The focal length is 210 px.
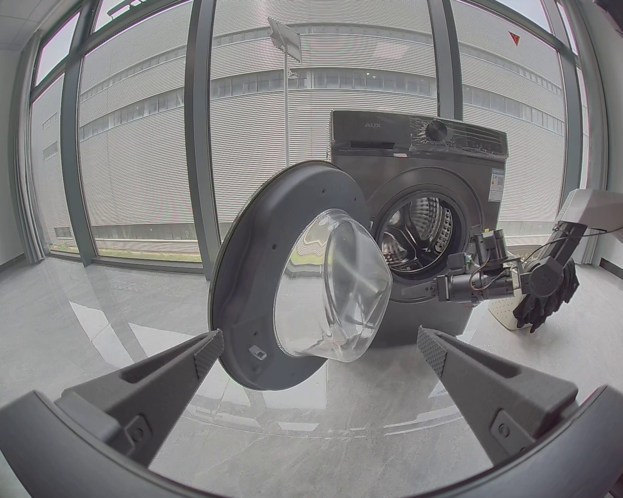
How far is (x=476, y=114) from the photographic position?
2.978 ft

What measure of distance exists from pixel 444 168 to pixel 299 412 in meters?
0.847

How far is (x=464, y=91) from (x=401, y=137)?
1.049 meters

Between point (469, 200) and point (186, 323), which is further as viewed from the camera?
point (186, 323)

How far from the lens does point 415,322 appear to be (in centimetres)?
71.3

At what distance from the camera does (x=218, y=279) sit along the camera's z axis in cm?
23.5

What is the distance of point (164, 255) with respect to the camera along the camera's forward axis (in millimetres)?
1401

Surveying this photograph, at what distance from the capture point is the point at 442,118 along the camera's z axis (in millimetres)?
449

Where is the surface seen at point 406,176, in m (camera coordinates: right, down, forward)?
(0.261, -0.196, 0.514)

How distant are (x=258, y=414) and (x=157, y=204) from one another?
1.424 m

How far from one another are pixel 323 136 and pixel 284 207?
985 millimetres

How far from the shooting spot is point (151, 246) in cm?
137.8

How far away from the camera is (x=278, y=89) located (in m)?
0.963

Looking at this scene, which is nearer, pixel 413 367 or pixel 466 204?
pixel 466 204

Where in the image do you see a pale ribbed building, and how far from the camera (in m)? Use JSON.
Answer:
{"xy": [333, 83], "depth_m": 0.933}

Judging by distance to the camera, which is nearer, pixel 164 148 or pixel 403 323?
pixel 403 323

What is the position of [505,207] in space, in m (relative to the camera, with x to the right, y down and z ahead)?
(1.450, -0.278, 1.161)

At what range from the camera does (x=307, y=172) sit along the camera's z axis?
0.293m
